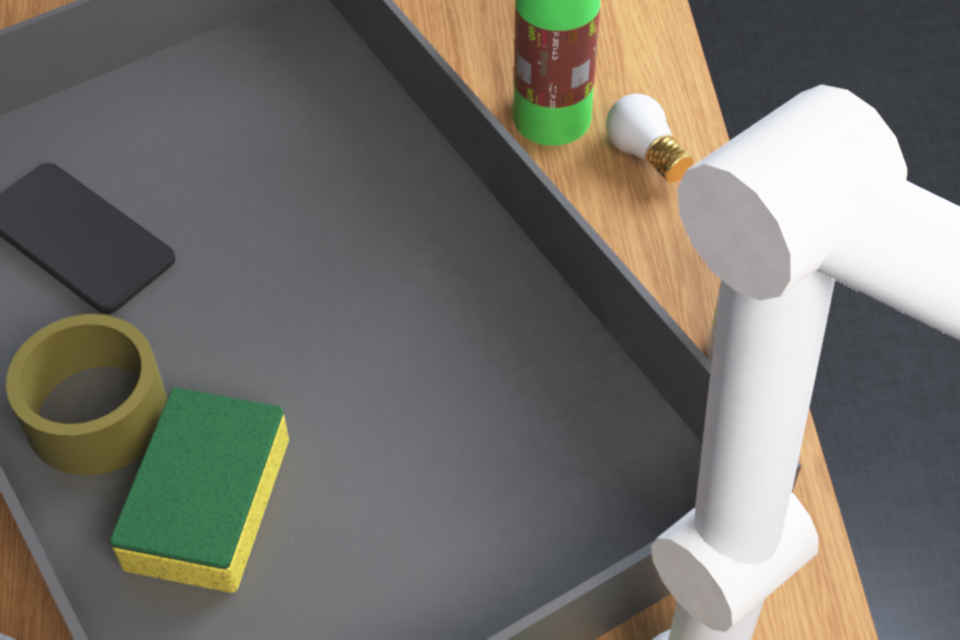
How far does the camera sit from point (222, 598)? (Unit: mm) Answer in JSON. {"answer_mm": 879}
What is the depth value of the sponge at (201, 490)? (Unit: mm) Answer in JSON. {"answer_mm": 881}
How far back from the lens is the phone at (81, 238)? (Unit: mm) Answer in JSON. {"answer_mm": 1036}
Estimate depth: the bulb at (647, 136). (Unit: mm) Answer in JSON. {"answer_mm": 1061}
